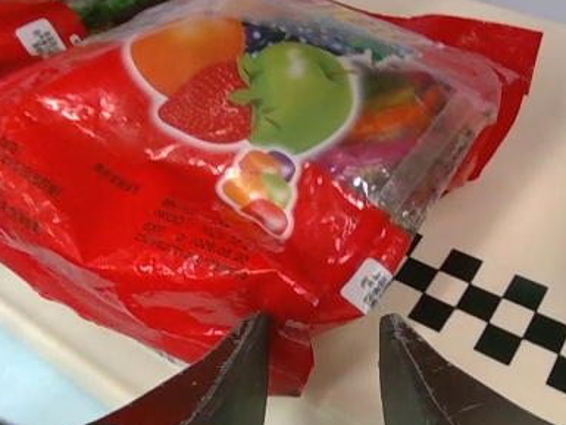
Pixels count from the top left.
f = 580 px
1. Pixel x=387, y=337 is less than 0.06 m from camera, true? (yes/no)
No
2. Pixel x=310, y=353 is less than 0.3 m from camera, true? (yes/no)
Yes
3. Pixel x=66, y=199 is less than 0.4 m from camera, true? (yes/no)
Yes
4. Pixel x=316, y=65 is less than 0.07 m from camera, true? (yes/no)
No
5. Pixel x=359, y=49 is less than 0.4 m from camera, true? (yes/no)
Yes
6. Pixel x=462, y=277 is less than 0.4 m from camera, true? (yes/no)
Yes
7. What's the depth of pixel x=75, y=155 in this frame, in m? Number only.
0.161
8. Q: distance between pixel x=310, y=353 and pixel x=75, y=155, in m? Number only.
0.084
